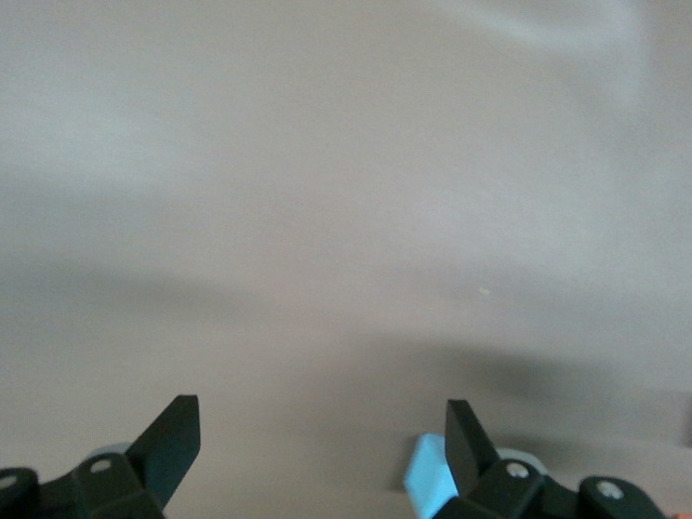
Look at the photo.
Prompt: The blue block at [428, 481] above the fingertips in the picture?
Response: No.

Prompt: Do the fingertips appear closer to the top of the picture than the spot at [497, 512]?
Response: Yes.

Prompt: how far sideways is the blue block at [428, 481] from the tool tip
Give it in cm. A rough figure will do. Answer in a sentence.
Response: Seen from the wrist camera, the blue block at [428, 481] is offset from the fingertips by 9 cm to the right.

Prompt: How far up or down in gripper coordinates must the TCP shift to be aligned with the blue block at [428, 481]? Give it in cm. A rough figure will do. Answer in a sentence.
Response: In the tool frame, the vertical correction needed to align with the blue block at [428, 481] is 17 cm down.

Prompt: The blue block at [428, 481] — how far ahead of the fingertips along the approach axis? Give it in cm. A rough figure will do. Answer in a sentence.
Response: The approach depth from the fingertips to the blue block at [428, 481] is about 22 cm.

